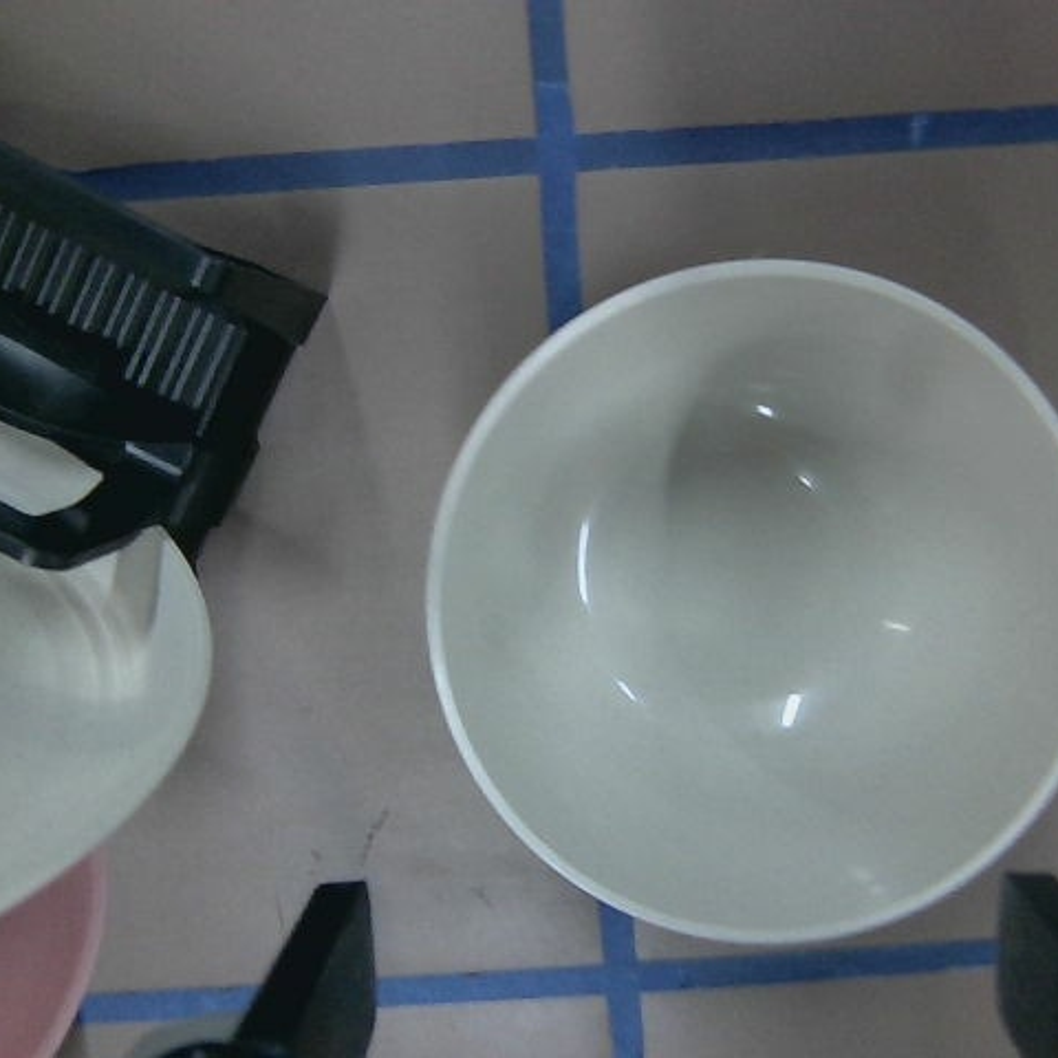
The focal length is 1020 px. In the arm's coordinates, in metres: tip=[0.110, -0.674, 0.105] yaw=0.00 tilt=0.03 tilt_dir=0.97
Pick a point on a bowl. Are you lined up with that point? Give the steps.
Bowl: at (772, 571)
Where the gripper would land: (637, 695)
Offset right in the image ≈ 0.040 m
Offset up in the image ≈ 0.034 m
Image right, in the arm's axes = (cos(yaw), sin(yaw)) = (cos(0.00), sin(0.00)) = (1.000, 0.000)
Image up, in the arm's axes = (-sin(yaw), cos(yaw)) = (0.000, 1.000)
Move = offset right × image right + offset up × image up = 0.040 × (1.000, 0.000) + 0.034 × (0.000, 1.000) = (0.040, 0.034) m
New position = tip + move = (0.110, -0.674) + (0.040, 0.034) = (0.150, -0.640) m
Distance to move = √(0.040² + 0.034²) = 0.052 m
Lined up (within 0.02 m)? 0.052 ≥ 0.02, so no
